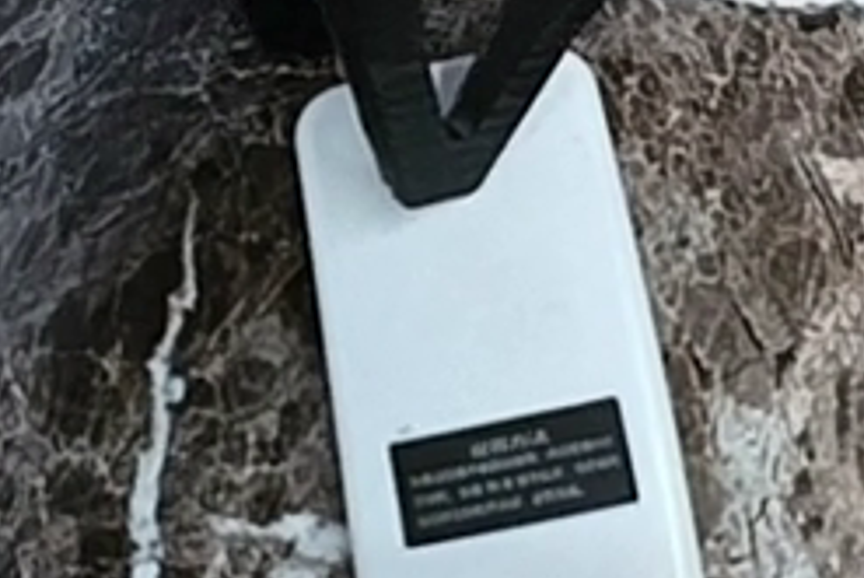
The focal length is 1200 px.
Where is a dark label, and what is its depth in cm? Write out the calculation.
Position in the image: (543, 467)
Edge pixels: (400, 497), (626, 449)
Size in the image = √((626 − 400)² + (497 − 449)²) = 231 px
Actual size ≈ 3.6 cm
Depth = focal length × actual size ÷ size in the image = 1200 × 3.6 ÷ 231 = 18.7 cm
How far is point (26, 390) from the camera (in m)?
0.227
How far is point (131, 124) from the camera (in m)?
0.238
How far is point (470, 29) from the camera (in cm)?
22.7
